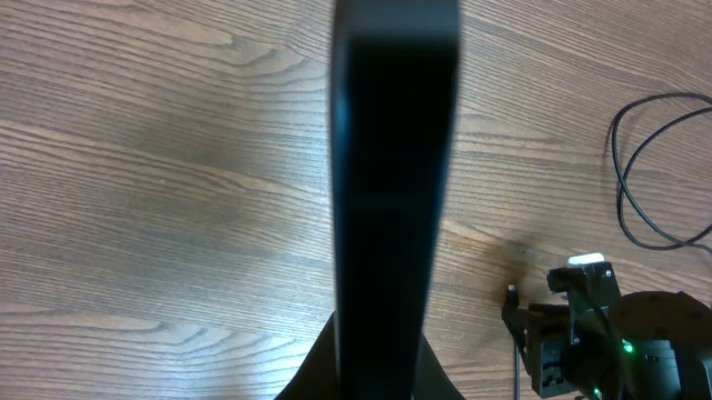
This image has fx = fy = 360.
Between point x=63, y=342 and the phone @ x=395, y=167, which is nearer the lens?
The phone @ x=395, y=167.
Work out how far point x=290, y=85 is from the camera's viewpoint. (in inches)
13.6 inches.
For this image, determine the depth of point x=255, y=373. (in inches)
15.1 inches.
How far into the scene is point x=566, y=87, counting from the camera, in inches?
16.0 inches.
